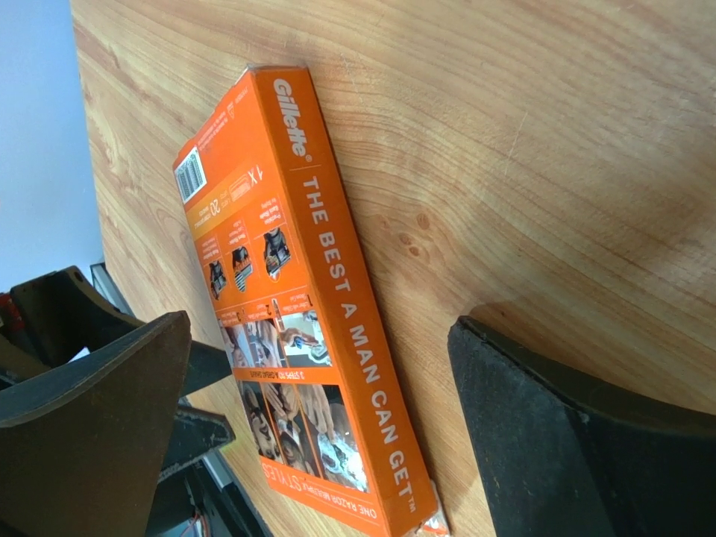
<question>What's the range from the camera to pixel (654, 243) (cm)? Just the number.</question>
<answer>10.7</answer>
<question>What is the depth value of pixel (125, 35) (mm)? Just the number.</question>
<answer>312</answer>
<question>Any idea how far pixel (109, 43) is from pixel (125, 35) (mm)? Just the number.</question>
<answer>39</answer>
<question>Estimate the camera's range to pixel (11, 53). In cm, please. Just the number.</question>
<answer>42.1</answer>
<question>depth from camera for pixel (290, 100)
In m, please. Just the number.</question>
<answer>0.171</answer>
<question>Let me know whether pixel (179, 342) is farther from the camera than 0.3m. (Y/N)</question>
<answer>N</answer>
